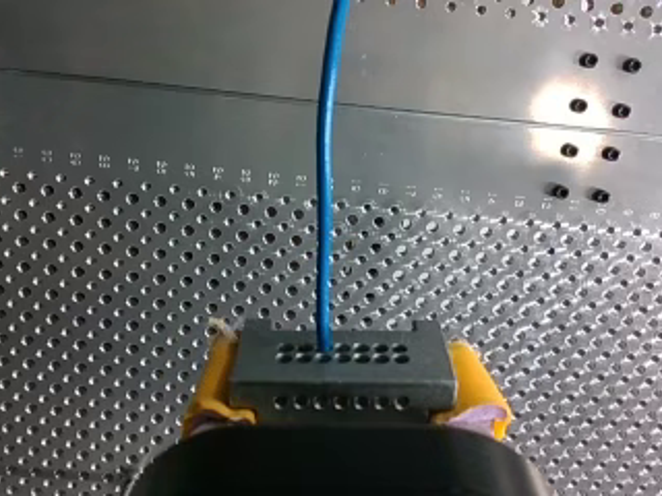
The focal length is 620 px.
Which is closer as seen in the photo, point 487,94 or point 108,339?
point 487,94

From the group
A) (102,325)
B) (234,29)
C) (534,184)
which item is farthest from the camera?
(102,325)

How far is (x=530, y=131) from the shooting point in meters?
0.439

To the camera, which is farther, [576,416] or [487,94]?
[576,416]

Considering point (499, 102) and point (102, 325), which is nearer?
point (499, 102)

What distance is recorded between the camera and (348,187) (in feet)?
1.478

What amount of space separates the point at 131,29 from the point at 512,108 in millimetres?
263

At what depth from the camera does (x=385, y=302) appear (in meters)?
0.476

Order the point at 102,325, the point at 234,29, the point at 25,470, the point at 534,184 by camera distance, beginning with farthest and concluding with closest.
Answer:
the point at 25,470, the point at 102,325, the point at 534,184, the point at 234,29

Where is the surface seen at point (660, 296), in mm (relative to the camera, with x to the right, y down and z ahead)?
(252, 37, 476)

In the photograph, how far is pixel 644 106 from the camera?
1.428ft

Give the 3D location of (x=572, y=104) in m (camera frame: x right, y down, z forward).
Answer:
(0.166, -0.099, 0.433)

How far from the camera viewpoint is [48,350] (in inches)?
19.13

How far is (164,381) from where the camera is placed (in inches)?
19.45

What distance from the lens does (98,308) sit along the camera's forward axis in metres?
0.476

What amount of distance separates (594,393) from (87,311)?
0.404 meters

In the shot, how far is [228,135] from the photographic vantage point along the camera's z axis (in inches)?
17.34

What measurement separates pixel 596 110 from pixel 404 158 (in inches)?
5.36

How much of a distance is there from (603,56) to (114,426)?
46.0cm

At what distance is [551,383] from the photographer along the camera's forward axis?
49.6 centimetres

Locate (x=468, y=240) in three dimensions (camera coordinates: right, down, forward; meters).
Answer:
(0.102, -0.005, 0.462)

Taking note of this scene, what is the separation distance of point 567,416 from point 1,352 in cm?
45.4

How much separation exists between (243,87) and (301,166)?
6.6cm
